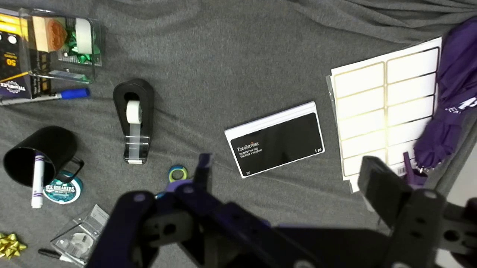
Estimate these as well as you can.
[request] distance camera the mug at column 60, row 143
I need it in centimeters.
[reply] Roughly 50.5 centimeters
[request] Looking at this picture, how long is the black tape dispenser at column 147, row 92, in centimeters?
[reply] Roughly 15.9 centimeters
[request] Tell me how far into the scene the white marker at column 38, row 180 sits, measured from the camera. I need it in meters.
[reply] Roughly 0.474 meters
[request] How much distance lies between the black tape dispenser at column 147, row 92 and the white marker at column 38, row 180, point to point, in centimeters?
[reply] Roughly 24.1 centimeters
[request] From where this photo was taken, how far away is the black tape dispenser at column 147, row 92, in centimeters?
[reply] Roughly 48.7 centimeters
